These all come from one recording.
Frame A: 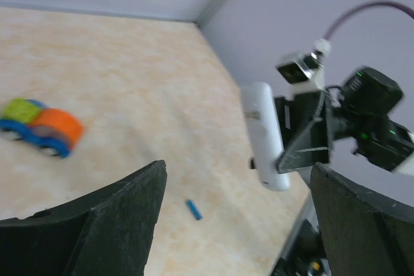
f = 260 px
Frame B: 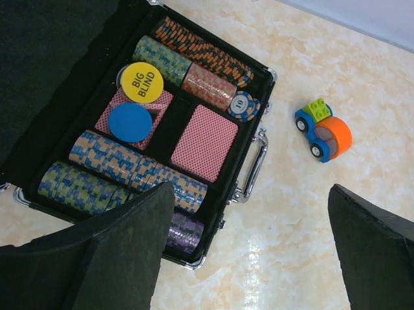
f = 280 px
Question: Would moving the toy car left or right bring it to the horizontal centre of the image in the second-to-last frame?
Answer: right

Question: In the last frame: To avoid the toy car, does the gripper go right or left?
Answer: left

